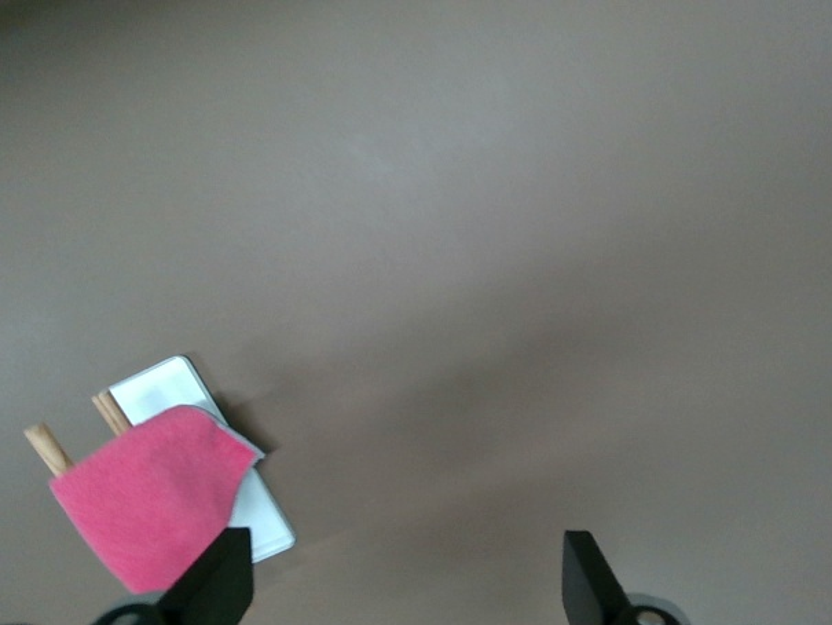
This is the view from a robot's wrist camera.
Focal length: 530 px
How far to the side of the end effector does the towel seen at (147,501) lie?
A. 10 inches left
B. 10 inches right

A. 10 inches left

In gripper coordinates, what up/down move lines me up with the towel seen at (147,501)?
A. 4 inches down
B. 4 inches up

A. 4 inches down

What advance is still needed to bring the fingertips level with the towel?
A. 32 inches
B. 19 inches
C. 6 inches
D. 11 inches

D. 11 inches

